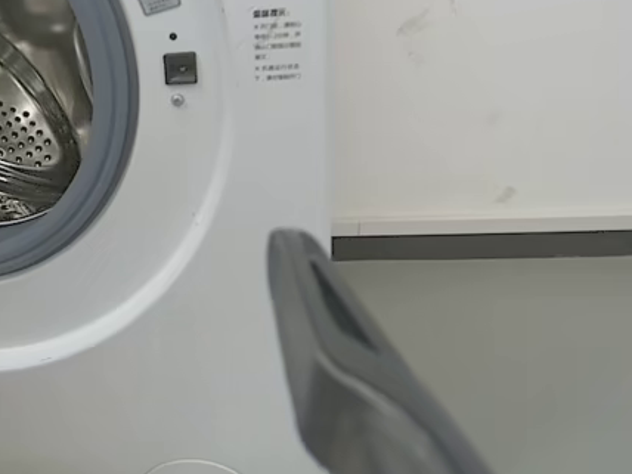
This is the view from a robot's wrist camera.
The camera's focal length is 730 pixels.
Work out how far pixel [597, 198] is from pixel [319, 73].
A: 82.2 centimeters
B: 47.1 centimeters
Answer: A
Pixel [455, 11] nearer to the lens than pixel [152, 166]?
A: Yes
B: No
Answer: B
Pixel [319, 73] vs pixel [551, 338], which is nearer the lens?
A: pixel [319, 73]
B: pixel [551, 338]
Answer: A
I need to know if pixel [28, 285] is closer than 85 centimeters to the camera.
A: Yes
B: No
Answer: A
Could you estimate how far pixel [403, 42] is from the camera?
A: 107.3 centimeters
B: 32.5 centimeters
C: 59.1 centimeters
D: 17.9 centimeters
Answer: A
What is the depth value of pixel [597, 198]?
A: 119.9 centimeters
B: 221.5 centimeters
Answer: A
How far do you reckon pixel [152, 166] is from pixel [403, 42]?
A: 63.7 centimeters
B: 94.8 centimeters
Answer: A
distance pixel [28, 285] and pixel [455, 11]
A: 40.5 centimeters
B: 239.5 centimeters
C: 132.4 centimeters
D: 73.2 centimeters
Answer: D
